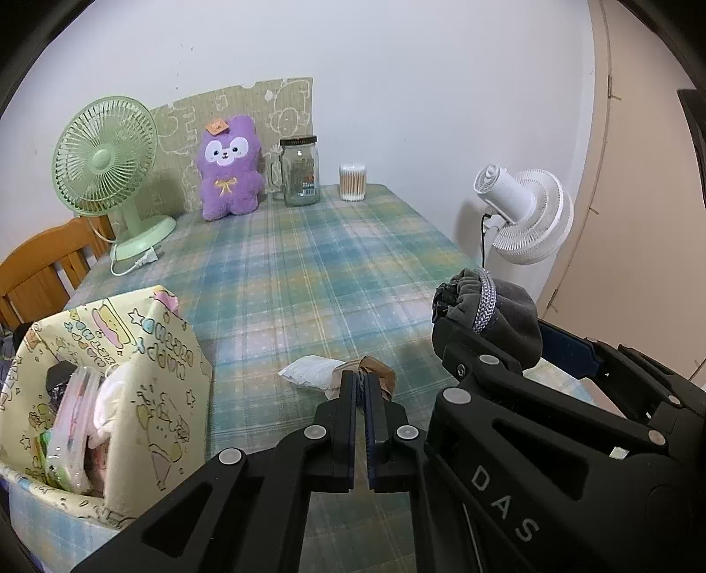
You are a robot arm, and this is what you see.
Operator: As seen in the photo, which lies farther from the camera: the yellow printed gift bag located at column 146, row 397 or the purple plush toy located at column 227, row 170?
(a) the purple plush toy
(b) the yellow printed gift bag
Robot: (a) the purple plush toy
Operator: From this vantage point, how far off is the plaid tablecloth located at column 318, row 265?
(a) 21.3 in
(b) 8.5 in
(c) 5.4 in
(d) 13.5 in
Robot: (d) 13.5 in
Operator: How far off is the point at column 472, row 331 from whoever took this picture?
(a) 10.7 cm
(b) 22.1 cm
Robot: (a) 10.7 cm
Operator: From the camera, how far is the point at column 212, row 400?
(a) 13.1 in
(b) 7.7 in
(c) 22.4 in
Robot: (b) 7.7 in
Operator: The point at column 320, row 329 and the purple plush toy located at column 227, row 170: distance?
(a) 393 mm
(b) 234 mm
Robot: (a) 393 mm
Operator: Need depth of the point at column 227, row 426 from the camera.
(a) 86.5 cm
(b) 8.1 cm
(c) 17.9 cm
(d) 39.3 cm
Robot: (c) 17.9 cm
